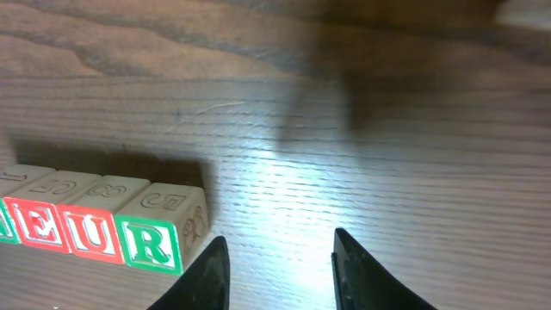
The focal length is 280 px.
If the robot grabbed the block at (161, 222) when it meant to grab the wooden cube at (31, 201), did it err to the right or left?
right
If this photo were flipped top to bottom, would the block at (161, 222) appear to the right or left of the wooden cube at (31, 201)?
right
